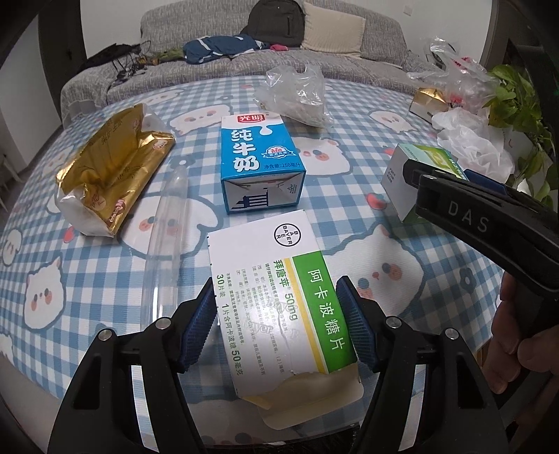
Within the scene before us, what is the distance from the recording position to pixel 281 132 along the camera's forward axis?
0.627 ft

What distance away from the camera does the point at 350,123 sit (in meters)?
0.298

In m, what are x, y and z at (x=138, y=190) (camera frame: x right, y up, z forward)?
(-0.142, 0.040, 0.185)

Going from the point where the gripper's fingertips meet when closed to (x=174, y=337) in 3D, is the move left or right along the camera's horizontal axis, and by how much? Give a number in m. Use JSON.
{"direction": "left", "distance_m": 0.039}

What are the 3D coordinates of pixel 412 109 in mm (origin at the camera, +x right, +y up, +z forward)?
(323, 287, 379)

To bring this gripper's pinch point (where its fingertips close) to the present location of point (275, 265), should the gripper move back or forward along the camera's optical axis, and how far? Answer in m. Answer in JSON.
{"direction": "back", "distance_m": 0.020}

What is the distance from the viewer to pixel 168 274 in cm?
15.1

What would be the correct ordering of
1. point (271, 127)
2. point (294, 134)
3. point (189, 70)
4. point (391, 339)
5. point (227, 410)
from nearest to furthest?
point (391, 339)
point (227, 410)
point (271, 127)
point (294, 134)
point (189, 70)

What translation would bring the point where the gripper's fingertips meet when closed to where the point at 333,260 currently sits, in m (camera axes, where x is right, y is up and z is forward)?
(0.045, 0.010, 0.036)

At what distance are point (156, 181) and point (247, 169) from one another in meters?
0.122

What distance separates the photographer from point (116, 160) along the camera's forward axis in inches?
7.14

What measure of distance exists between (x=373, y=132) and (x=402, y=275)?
0.776 ft

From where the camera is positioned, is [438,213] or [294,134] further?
[294,134]

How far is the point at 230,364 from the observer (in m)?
0.084

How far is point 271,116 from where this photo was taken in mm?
209

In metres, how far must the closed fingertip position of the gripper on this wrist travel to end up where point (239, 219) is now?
0.075

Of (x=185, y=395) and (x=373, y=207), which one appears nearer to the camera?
(x=185, y=395)

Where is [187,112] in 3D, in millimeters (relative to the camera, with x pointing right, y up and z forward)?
(-150, 194, 298)

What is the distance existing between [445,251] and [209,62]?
3.459 ft

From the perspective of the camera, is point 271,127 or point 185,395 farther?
point 271,127

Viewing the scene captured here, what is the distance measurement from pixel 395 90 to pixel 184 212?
45.40 inches

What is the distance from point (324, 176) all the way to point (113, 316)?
0.791ft

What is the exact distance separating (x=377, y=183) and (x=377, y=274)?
11.3cm

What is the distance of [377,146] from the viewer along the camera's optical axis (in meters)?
0.267

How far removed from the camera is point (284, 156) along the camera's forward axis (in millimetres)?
167

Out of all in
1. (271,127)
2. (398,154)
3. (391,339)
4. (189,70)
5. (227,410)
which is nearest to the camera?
(391,339)

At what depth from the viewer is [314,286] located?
0.104 m
